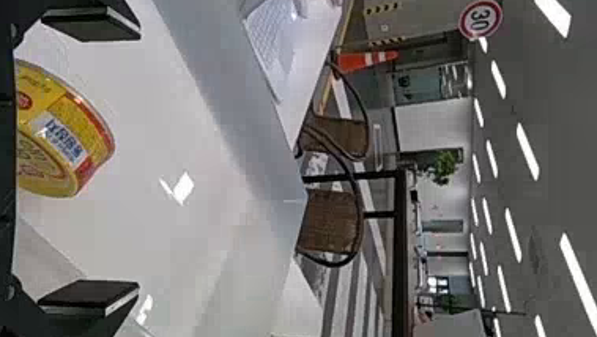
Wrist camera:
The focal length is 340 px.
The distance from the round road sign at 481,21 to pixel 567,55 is 1.14 m.
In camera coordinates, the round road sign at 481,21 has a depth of 4.00 m.
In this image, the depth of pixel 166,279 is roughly 0.34 m.
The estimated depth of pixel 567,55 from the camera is 4.01 m.
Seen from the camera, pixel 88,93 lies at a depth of 0.27 m.
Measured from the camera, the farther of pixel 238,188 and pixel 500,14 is pixel 500,14.
